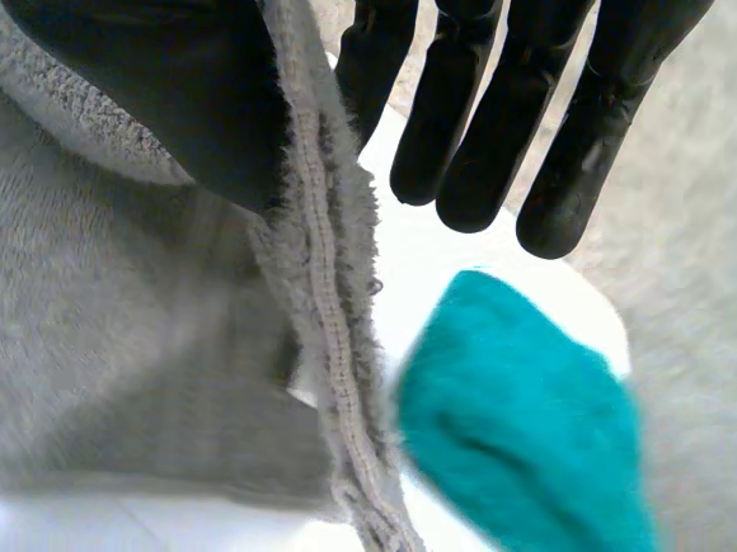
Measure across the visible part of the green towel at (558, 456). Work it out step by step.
True size: about 15.5 cm
Opposite edges: (415, 347), (653, 530)
Size in pixels = sqrt((653 - 415)^2 + (530 - 347)^2) = 300 px
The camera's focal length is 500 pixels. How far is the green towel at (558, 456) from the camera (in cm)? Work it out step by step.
Distance = focal length * true size / size in pixels = 500 * 15.5 / 300 = 25.8 cm
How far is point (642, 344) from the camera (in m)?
0.658
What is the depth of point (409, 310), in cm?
37.3
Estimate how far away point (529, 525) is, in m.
0.241
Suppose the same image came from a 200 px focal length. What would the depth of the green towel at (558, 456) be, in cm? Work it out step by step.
Distance = focal length * true size / size in pixels = 200 * 15.5 / 300 = 10.3 cm
